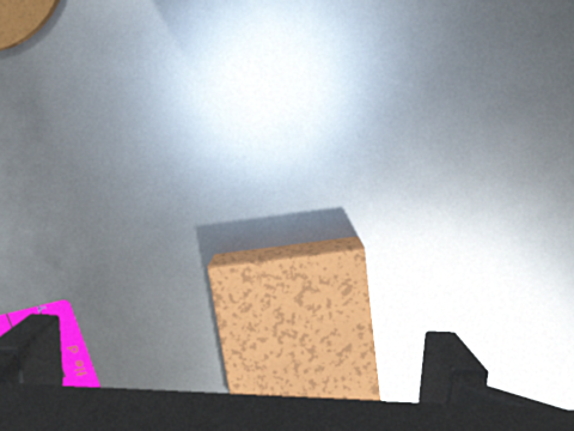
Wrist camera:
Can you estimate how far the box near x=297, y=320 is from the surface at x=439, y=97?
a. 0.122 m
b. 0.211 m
a
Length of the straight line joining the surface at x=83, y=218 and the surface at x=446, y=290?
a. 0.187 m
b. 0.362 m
a
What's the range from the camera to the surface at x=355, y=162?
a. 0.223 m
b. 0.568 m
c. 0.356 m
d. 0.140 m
a
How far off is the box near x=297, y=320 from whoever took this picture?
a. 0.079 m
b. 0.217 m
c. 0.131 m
b
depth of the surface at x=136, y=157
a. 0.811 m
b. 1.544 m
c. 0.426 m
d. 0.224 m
d
